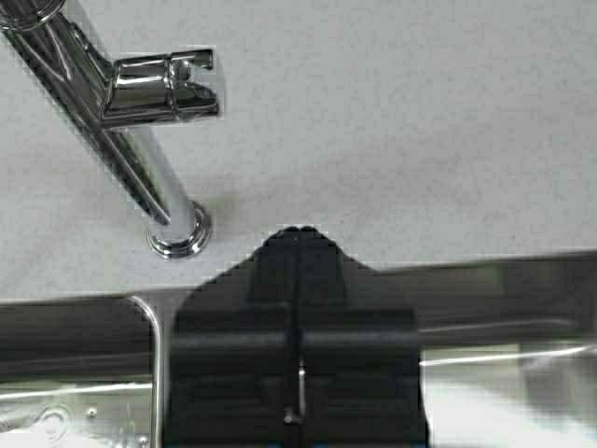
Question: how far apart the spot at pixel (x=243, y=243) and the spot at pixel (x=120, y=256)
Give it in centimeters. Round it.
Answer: 10 centimetres

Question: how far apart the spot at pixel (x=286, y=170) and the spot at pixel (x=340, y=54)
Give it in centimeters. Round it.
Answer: 13 centimetres

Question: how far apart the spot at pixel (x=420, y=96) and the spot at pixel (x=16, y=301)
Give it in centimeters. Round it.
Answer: 37 centimetres

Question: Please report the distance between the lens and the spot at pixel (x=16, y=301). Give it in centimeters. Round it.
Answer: 47 centimetres

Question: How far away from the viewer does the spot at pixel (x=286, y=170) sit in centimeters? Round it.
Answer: 50 centimetres

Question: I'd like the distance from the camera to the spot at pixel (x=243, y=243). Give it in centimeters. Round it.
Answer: 48 centimetres

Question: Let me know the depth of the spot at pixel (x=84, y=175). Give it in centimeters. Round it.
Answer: 51 centimetres

